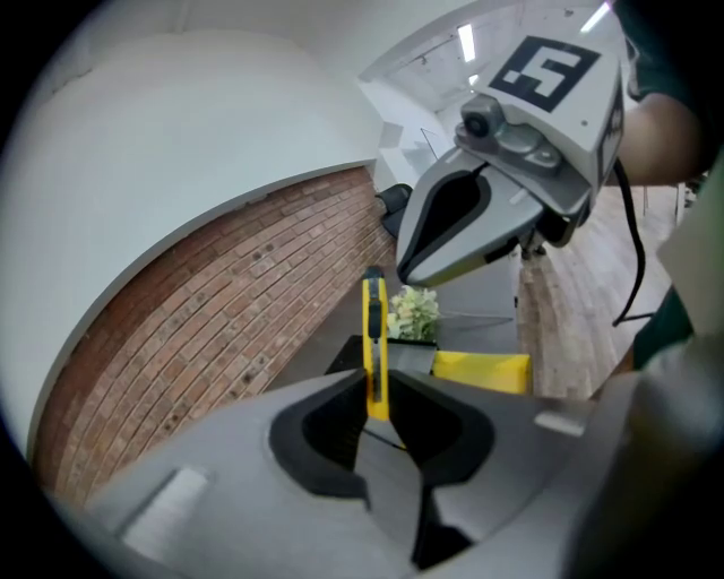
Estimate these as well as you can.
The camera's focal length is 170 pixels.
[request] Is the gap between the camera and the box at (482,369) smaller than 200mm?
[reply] Nope
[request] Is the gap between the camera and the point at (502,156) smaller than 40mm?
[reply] Nope
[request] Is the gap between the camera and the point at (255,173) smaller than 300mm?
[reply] Nope
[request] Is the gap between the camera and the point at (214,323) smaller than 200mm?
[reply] Nope
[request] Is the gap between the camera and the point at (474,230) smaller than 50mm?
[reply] Nope
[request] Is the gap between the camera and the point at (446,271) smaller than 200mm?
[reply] Yep
